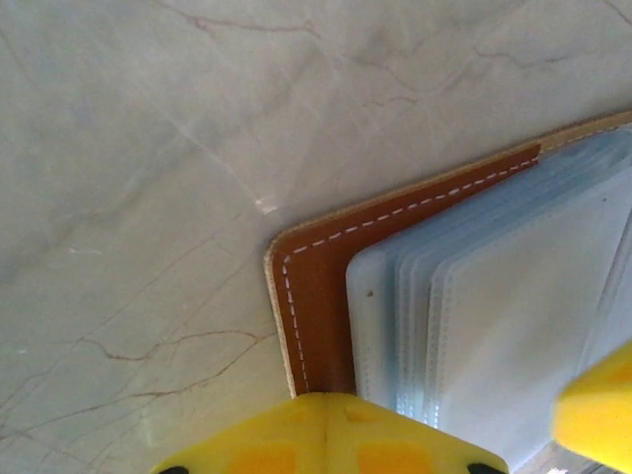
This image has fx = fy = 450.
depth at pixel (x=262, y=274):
2.9 in
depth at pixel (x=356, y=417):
3.0 in
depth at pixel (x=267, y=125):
2.4 in
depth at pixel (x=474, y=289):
3.1 in
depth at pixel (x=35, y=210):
2.1 in
